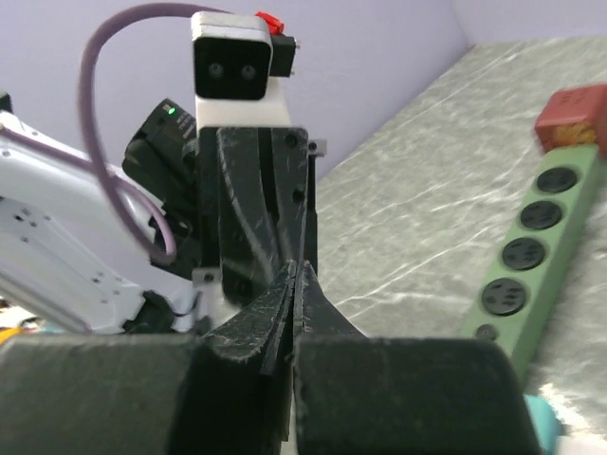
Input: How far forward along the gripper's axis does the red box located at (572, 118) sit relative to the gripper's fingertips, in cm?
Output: roughly 22.1 cm
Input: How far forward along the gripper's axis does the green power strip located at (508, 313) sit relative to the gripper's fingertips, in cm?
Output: roughly 5.0 cm
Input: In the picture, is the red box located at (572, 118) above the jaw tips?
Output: yes
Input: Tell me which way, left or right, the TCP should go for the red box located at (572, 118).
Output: right
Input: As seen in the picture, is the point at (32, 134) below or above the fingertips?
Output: above
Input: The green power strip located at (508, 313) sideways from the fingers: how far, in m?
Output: 0.157 m right
